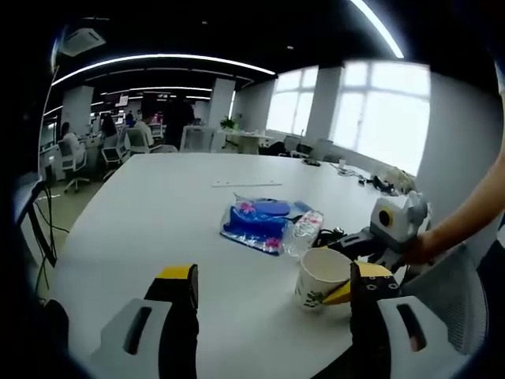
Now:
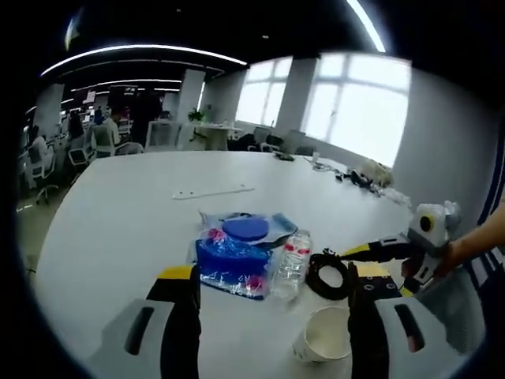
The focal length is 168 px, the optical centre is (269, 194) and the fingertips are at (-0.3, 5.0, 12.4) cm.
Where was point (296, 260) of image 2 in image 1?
[308, 227]
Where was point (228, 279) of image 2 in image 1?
[251, 238]
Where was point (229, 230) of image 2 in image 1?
[257, 208]
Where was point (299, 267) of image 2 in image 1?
[310, 231]
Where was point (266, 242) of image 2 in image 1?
[286, 217]
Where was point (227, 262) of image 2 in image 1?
[253, 225]
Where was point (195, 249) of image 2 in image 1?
[229, 214]
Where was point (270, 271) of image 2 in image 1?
[286, 233]
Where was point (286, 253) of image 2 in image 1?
[301, 222]
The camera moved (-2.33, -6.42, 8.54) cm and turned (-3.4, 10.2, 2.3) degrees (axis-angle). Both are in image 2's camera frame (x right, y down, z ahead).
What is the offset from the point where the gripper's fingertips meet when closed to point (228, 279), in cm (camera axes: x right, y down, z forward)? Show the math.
Match in image 1: (251, 238)
Lens distortion: too large to triangulate
Depth by eye ~ 24.0 cm
Right of the camera ~ -6.6 cm
Down from the camera ~ 13.7 cm
From the fingertips = (right, down, depth) - fingertips = (-6.6, 13.7, 24.0) - (-0.3, 5.0, 12.4) = (-6.3, 8.7, 11.6) cm
Would closing now pinch that exact spot? no
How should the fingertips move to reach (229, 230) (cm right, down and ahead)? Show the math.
Match in image 1: (257, 208)
Lens distortion: small
With the camera's turn undone = (257, 208) rotated by (3.4, -10.2, -2.3) degrees = (227, 199)
Shift in y = 199 - 230 = -31 px
Pixels from centre = 199 - 194 = 5 px
Depth = (focal length * move down - pixels from centre * move ahead) / shift = (168 * (-6.42) - 5 * 8.54) / (-31) = (-1078.56 - 42.7) / (-31) = -1121.26 / (-31) = 36.2 cm
Right of the camera ~ -9.0 cm
Down from the camera ~ 7.9 cm
From the fingertips = (right, down, depth) - fingertips = (-9.0, 7.9, 36.2) - (-0.3, 5.0, 12.4) = (-8.7, 2.9, 23.8) cm
Would closing now pinch that exact spot? no
